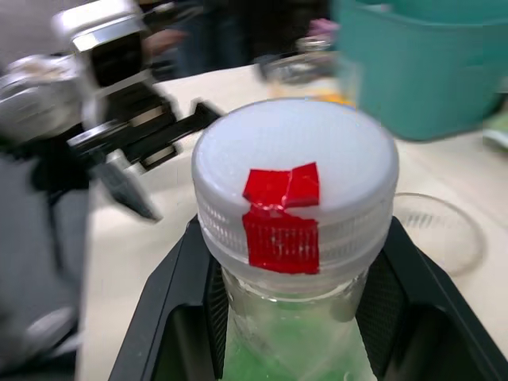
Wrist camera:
Quick one: is the white cap located at (281, 134) under 2 cm wide? (Y/N) Answer: N
depth from camera for the white cap located at (281, 134) Answer: 6.3 cm
